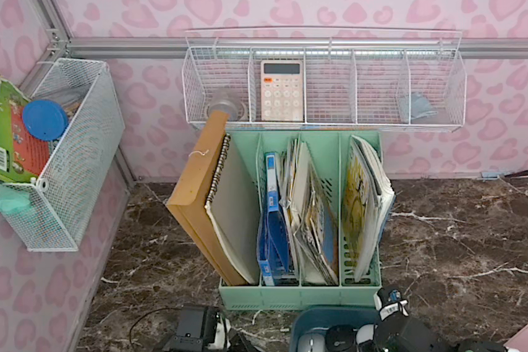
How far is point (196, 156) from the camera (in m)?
0.80
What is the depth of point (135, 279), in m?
1.04
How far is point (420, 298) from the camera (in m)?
1.01
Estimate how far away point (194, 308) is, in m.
0.72
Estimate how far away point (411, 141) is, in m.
1.19
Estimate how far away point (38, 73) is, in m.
0.87
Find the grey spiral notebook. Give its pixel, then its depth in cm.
(234, 221), 85.8 cm
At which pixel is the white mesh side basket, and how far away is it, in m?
(57, 219), 0.757 m
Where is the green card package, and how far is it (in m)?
(5, 146), 0.707 m
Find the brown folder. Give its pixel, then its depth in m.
(187, 203), 0.737 m
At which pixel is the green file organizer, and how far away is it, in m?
(321, 228), 0.937 m
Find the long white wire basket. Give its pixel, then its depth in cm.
(308, 77), 100.5 cm
